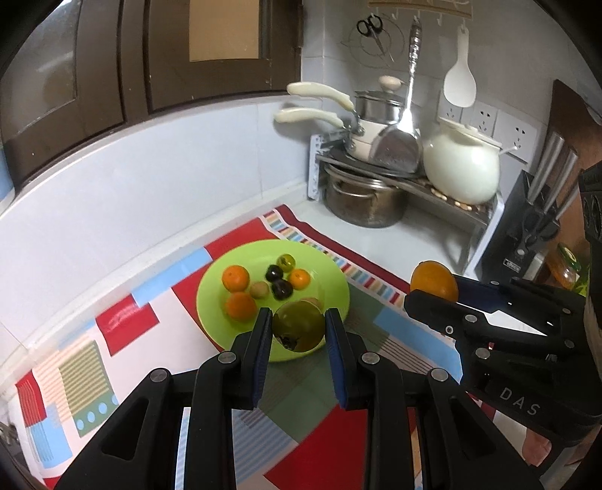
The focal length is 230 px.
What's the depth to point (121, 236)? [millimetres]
278 millimetres
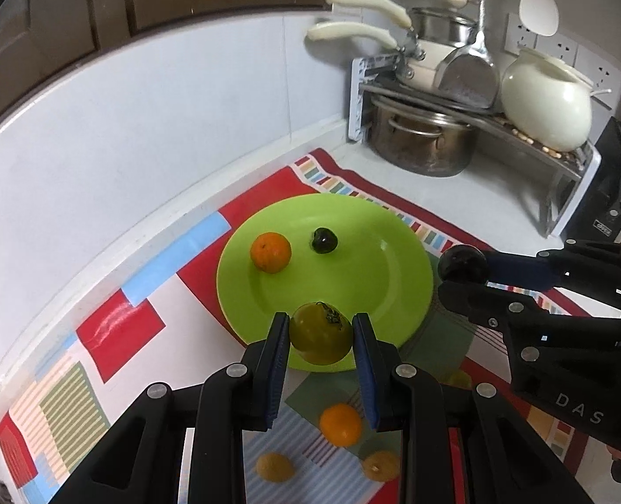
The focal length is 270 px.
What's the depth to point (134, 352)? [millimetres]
225 millimetres
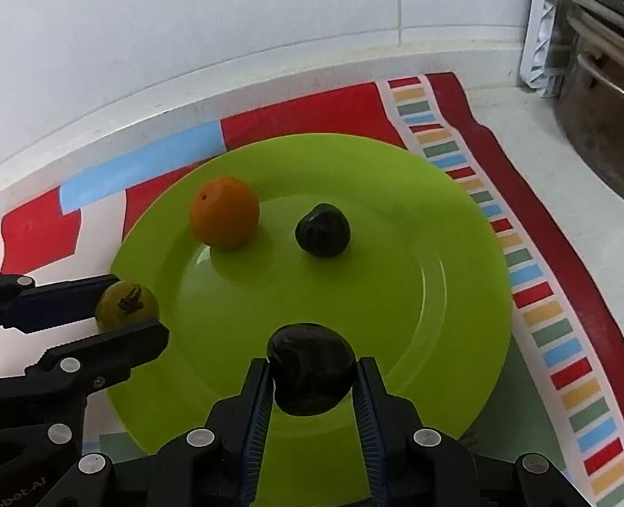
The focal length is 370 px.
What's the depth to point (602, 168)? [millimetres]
210 millimetres
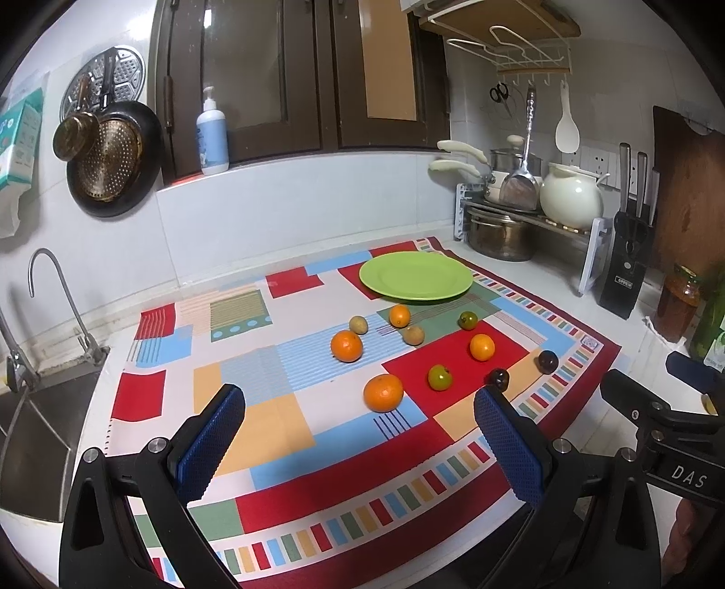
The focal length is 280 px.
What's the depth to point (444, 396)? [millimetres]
290 millimetres
